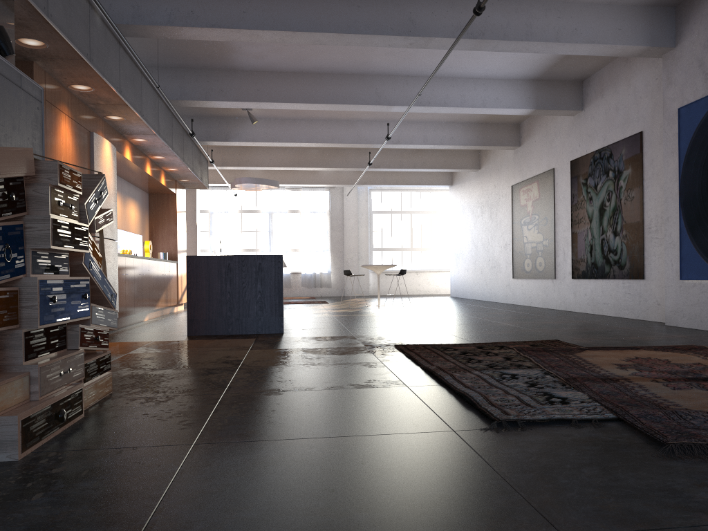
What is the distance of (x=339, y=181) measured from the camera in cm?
1855

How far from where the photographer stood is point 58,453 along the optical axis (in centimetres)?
242

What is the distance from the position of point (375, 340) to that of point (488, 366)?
7.17 feet

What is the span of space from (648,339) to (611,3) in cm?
417

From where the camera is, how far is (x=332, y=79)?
9876mm

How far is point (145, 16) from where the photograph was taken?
6.71 metres

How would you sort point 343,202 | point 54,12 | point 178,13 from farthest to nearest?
point 343,202 > point 178,13 > point 54,12

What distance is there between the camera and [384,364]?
15.6 ft

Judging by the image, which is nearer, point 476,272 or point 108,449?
point 108,449

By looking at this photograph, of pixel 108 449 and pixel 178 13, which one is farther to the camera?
pixel 178 13

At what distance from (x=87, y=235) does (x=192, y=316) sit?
4209mm

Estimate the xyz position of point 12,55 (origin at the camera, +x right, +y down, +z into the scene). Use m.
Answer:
(-2.48, -1.50, 4.12)

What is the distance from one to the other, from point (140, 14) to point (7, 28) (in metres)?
2.64

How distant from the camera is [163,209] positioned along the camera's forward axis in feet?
41.3

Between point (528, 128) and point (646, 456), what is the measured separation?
453 inches

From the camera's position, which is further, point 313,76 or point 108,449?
point 313,76

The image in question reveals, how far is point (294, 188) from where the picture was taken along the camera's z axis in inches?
834

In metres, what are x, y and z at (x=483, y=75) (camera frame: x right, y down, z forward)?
(1.71, -3.36, 10.11)

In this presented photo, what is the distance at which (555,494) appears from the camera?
190 cm

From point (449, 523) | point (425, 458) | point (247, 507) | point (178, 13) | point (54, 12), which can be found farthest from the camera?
point (178, 13)

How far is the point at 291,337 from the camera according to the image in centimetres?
692

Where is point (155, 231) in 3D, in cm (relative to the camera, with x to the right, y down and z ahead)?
(-460, -98, 1256)

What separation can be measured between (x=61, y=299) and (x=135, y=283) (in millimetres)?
6610
